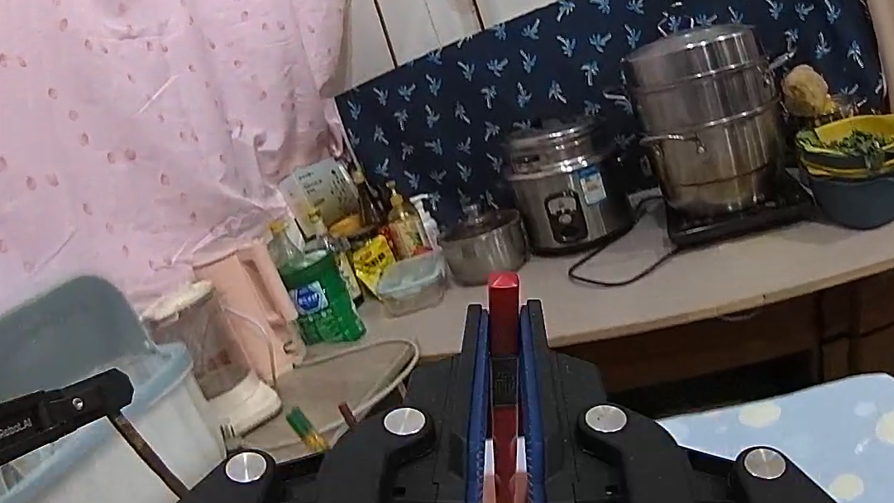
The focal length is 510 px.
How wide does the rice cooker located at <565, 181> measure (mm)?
approx. 219 millimeters
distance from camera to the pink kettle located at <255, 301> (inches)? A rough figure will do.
approx. 32 inches
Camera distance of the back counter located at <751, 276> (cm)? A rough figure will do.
approx. 72 centimeters
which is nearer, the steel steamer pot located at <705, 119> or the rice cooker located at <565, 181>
the steel steamer pot
